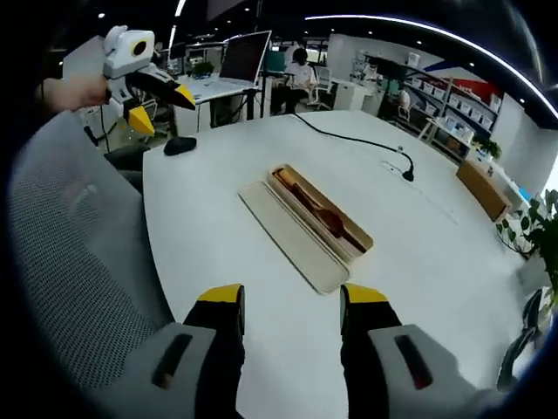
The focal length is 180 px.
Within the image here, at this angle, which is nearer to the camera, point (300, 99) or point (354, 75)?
point (300, 99)

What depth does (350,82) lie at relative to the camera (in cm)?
321.1

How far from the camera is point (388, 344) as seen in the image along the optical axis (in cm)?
4.7

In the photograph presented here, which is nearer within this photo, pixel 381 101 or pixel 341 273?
pixel 341 273

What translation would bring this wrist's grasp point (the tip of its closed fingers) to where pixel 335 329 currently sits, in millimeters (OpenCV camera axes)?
(44, 93, 50)

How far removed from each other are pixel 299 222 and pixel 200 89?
0.729 meters

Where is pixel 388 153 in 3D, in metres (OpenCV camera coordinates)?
(0.347, -0.178, 0.558)

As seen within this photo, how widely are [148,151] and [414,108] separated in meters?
6.099

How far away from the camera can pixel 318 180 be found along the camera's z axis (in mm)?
389

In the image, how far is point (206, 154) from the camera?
0.429 m

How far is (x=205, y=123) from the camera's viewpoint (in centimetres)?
176.4

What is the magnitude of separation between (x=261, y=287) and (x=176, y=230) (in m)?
0.167

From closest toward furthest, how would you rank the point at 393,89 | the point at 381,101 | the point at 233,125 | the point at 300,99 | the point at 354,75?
the point at 233,125 < the point at 300,99 < the point at 393,89 < the point at 381,101 < the point at 354,75

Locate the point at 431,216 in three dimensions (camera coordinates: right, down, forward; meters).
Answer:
(0.337, 0.030, 0.341)

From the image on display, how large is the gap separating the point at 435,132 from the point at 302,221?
17.373 ft

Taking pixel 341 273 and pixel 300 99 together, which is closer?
pixel 341 273

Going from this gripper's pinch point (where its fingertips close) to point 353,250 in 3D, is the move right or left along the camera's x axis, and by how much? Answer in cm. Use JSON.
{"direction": "right", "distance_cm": 8.2}

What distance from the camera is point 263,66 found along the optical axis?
154.7cm

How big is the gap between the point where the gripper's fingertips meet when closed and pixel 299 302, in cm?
9.9

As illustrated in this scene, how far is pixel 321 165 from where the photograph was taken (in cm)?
43.4

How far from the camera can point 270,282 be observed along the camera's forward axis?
8.62 inches

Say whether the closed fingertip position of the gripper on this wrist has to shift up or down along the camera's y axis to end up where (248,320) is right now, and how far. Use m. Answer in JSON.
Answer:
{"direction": "down", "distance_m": 0.079}

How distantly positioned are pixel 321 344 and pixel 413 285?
6.73 inches

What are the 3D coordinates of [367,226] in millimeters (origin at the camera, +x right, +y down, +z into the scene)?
(139, 39, 304)

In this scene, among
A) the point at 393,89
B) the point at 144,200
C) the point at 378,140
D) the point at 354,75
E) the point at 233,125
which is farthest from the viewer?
the point at 354,75

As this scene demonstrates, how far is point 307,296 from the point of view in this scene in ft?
0.687

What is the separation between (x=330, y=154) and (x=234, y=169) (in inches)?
10.26
